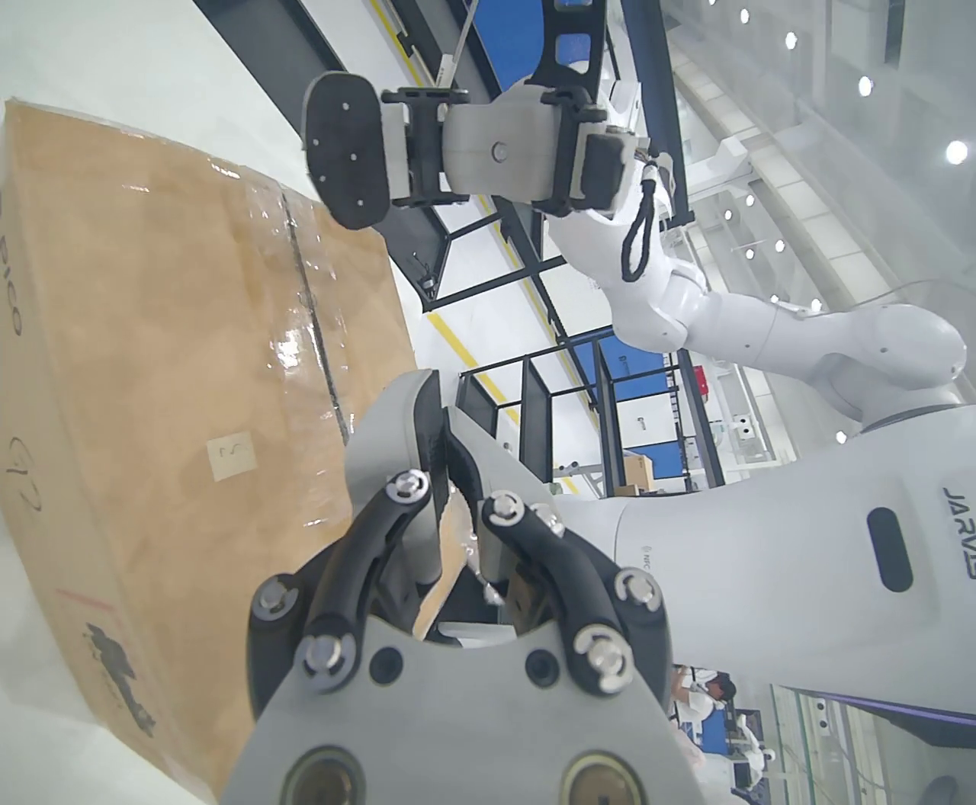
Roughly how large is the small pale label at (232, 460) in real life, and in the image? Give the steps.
Real size ~ 1.8 cm
Edge pixels: (227, 436), (236, 474)
Apparent size = sqrt((236 - 227)**2 + (474 - 436)**2) = 39 px
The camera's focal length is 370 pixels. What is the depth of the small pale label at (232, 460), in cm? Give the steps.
Depth = focal length * real size / apparent size = 370 * 1.8 / 39 = 17.1 cm
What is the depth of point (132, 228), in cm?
13.5
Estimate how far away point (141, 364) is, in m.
0.13
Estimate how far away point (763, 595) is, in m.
0.35
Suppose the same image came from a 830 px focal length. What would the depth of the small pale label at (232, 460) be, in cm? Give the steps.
Depth = focal length * real size / apparent size = 830 * 1.8 / 39 = 38.3 cm
